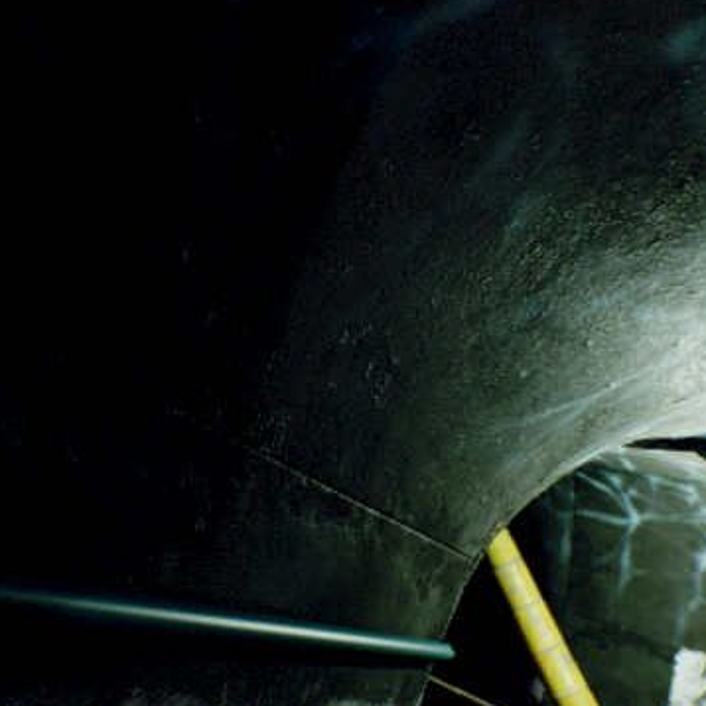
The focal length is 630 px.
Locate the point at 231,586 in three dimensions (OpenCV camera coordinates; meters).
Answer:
(-0.45, 0.87, 2.24)

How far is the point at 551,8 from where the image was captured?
1742 mm

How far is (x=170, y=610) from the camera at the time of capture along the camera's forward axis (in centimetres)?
184

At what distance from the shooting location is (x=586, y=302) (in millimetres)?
2874

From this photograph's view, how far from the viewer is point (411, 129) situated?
1.85 meters

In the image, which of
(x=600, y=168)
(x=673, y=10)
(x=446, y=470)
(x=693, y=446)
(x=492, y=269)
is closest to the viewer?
(x=673, y=10)

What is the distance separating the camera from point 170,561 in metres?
1.97

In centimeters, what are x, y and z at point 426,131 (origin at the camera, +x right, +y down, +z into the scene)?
(20, -61, 188)

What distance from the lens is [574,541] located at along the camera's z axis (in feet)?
25.9

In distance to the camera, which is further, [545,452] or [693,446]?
[693,446]

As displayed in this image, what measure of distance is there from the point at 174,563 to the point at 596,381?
2.47m

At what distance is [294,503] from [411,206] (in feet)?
3.91

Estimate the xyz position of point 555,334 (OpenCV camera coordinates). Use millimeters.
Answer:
(898, -68, 2981)

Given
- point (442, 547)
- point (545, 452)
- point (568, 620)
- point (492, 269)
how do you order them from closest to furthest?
point (492, 269) < point (442, 547) < point (545, 452) < point (568, 620)

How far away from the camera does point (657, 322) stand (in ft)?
10.5

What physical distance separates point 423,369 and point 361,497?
0.65 metres

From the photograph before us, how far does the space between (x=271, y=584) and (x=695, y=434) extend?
13.7 feet

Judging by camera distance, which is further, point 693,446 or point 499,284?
point 693,446

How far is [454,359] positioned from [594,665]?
6.63 meters

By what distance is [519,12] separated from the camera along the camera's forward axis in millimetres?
1724

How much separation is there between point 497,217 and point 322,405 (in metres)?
0.89

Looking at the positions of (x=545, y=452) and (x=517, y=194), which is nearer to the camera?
(x=517, y=194)

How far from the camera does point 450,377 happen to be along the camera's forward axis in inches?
110
